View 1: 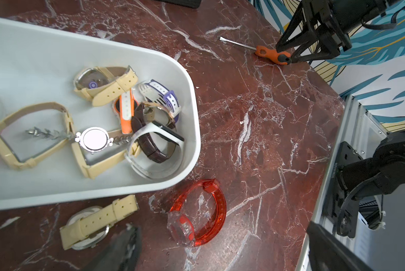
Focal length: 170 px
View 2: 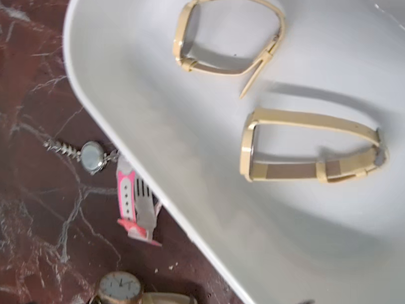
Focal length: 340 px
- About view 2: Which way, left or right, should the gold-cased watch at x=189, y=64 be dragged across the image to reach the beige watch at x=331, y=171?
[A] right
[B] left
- [A] right
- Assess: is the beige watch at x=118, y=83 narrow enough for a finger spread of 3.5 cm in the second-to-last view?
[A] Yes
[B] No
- [B] No
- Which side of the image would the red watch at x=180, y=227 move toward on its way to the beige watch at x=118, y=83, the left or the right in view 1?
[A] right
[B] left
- [B] left
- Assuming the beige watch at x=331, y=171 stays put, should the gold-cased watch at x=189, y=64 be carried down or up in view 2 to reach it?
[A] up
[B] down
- [B] down
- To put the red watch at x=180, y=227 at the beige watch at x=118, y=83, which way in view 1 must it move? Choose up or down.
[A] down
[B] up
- [B] up
